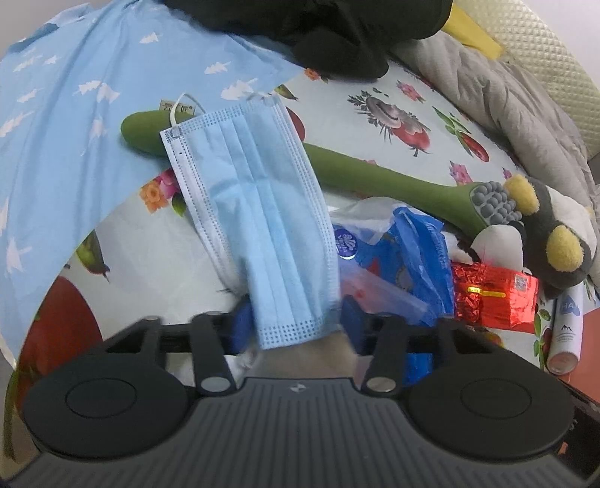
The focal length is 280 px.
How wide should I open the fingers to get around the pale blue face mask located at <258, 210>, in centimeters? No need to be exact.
8 cm
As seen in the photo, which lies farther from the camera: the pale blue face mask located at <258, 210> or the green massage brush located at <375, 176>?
the green massage brush
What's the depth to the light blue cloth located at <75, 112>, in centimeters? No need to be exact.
18 cm
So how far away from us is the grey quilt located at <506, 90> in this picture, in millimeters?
400 mm
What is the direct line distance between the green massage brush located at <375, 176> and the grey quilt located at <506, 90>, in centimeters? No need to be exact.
47 cm
